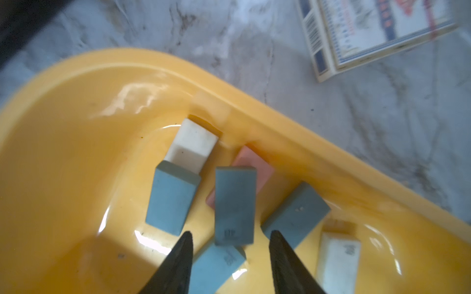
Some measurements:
<question>How far ahead of the fingertips is the grey-blue eraser at x=234, y=206, measured along the gripper's pointing direction?</question>
<answer>0.4 inches.</answer>
<question>Shift needed to aim at the grey-blue eraser at x=234, y=206, excluding any forward motion?</question>
<answer>Right 0.0 inches, then up 0.6 inches.</answer>
